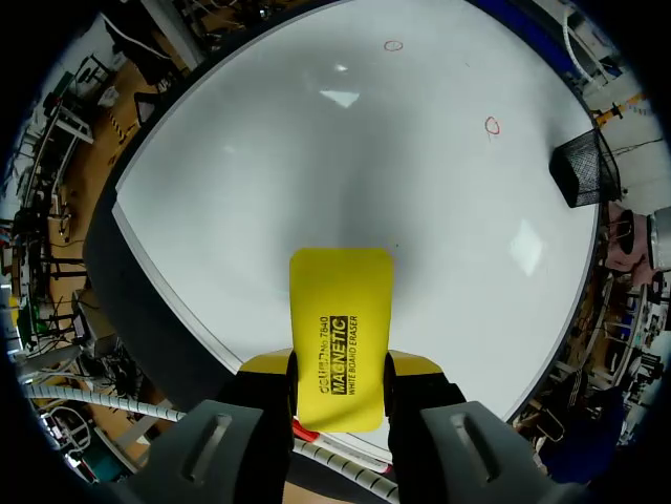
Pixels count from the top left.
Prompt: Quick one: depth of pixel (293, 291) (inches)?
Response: 3.7 inches

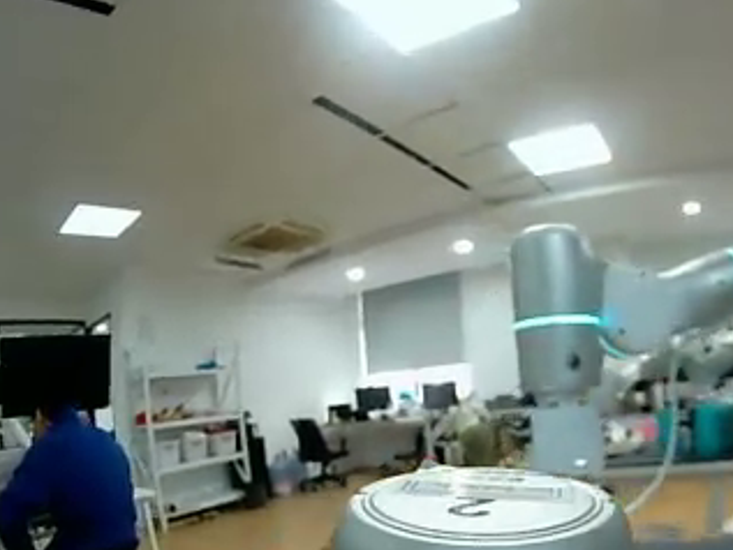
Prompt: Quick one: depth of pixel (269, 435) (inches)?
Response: 211.1 inches

